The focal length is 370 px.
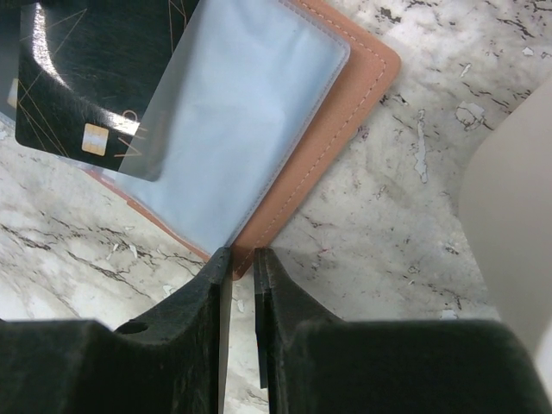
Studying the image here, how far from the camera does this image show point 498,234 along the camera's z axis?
79mm

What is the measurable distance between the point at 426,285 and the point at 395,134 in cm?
5.7

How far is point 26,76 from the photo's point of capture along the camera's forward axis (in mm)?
125

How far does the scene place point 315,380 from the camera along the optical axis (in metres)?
0.031

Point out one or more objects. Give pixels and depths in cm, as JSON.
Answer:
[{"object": "black card", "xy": [78, 78], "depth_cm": 12.5}]

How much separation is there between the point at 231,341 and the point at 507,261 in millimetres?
131

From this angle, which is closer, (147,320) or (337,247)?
(147,320)

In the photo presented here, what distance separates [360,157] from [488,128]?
39mm

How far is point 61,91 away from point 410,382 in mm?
140

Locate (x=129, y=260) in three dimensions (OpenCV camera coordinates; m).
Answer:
(-0.068, 0.025, 0.171)

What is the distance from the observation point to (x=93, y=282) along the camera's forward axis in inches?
7.17

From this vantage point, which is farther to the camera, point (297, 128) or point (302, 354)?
point (297, 128)

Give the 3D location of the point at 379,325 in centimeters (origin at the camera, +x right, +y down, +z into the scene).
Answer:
(0.9, 1.1, 3.4)

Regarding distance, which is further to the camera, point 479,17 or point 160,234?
point 160,234

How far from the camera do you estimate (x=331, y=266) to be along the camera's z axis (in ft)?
0.479

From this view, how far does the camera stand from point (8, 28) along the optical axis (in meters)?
0.127

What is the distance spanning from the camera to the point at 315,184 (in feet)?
0.447

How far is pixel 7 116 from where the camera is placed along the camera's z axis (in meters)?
0.139
